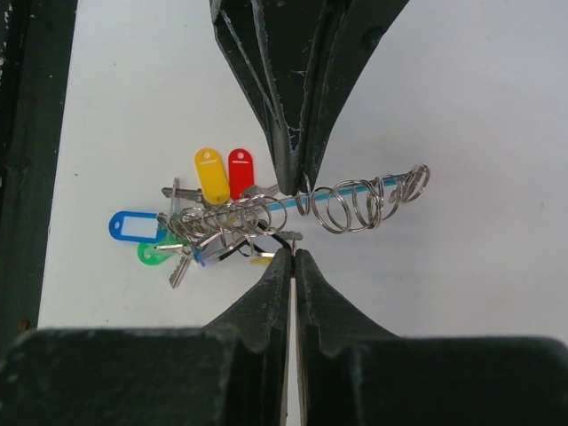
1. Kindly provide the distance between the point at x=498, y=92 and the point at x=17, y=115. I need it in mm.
504
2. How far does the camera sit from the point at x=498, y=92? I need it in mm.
461
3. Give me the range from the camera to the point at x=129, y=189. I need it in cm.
30.2
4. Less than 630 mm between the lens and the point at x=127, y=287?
yes
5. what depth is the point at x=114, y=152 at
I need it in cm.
30.2
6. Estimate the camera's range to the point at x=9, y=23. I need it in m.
0.289
